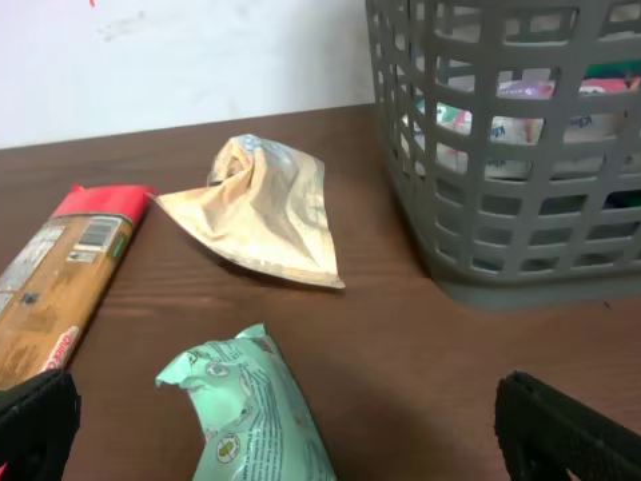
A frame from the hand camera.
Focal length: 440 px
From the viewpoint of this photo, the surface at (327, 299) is 13.0 in away.
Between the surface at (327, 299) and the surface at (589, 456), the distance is 10.4 in.
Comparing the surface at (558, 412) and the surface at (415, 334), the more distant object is the surface at (415, 334).
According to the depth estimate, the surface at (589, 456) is 2.7 in from the camera.
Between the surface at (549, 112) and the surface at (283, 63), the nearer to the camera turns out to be the surface at (549, 112).
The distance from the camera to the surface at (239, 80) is 22.6 in.
